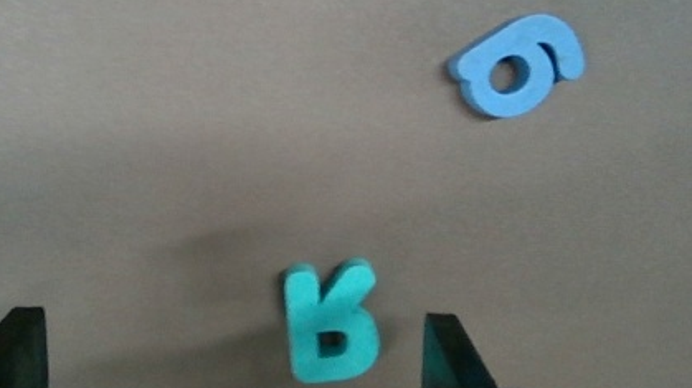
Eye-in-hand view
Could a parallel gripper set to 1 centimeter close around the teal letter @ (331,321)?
no
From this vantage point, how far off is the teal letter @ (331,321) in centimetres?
18.1 centimeters
